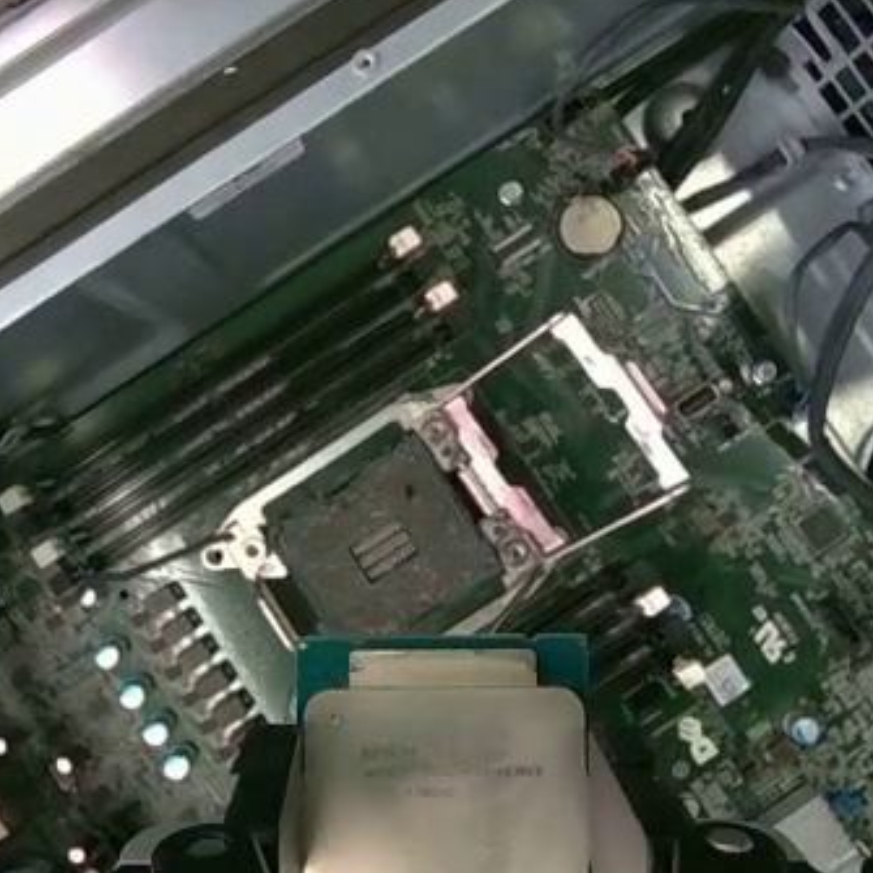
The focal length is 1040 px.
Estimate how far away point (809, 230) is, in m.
0.353
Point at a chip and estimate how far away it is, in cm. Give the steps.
Pixel: (381, 548)
Endpoints: (287, 615), (460, 499)
Size in pixels = sqrt((460 - 287)**2 + (615 - 499)**2) = 208 px
Physical size ~ 6.7 cm
Distance = focal length * physical size / size in pixels = 1040 * 6.7 / 208 = 33.5 cm
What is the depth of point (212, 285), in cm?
30.0
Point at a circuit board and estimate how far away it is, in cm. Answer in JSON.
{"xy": [788, 697], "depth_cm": 32.9}
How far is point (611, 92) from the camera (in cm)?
35.5
